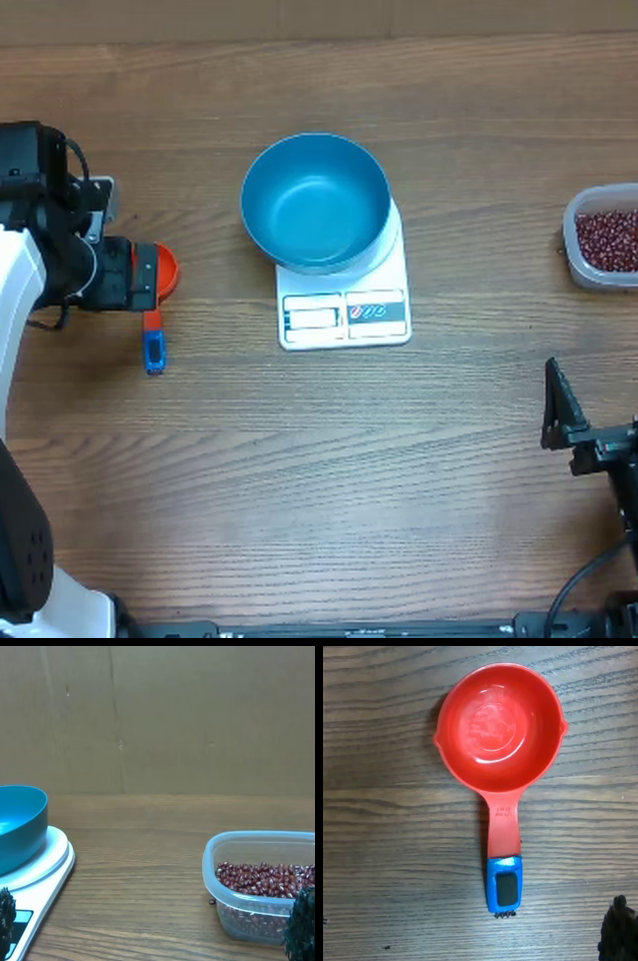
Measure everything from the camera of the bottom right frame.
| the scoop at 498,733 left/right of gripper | right |
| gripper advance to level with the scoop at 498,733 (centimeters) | 10.7 |
